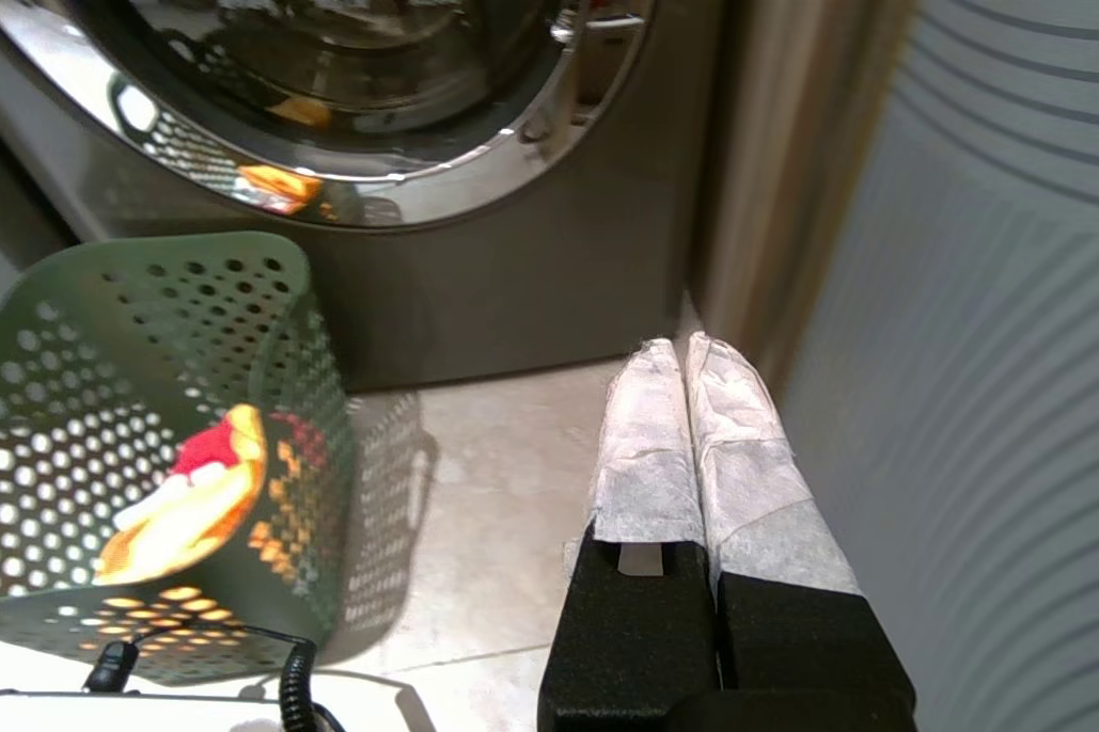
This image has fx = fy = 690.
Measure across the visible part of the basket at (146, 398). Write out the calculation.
Actual span ≈ 43.9 cm
Opposite edges: (146, 239), (146, 677)
Apparent span = 677 − 239 = 438 px
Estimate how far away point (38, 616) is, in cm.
51.5
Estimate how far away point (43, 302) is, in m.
0.680
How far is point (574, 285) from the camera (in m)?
0.883
